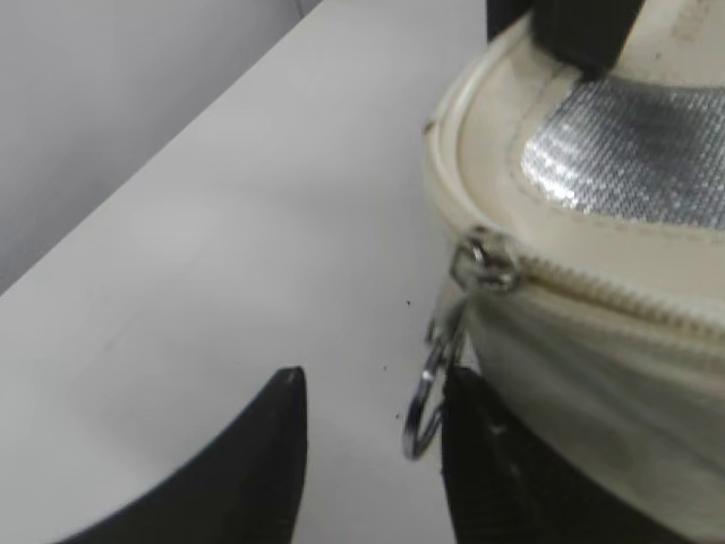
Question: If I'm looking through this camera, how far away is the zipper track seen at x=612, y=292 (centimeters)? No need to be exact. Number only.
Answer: 8

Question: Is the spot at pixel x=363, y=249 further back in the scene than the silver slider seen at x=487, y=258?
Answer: Yes.

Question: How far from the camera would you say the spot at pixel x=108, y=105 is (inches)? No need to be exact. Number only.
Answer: 15

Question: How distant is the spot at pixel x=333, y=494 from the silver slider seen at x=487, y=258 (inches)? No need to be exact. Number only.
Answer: 6

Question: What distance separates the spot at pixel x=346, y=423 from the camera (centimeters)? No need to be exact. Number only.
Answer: 22

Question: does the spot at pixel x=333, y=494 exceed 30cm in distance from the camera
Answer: No.

